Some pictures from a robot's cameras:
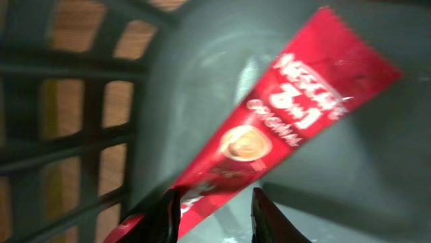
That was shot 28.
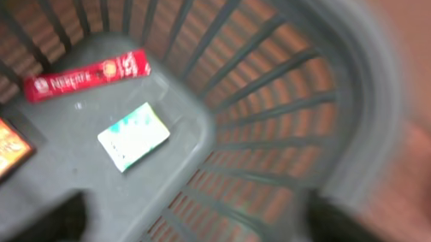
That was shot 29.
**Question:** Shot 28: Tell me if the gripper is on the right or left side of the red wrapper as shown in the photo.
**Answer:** left

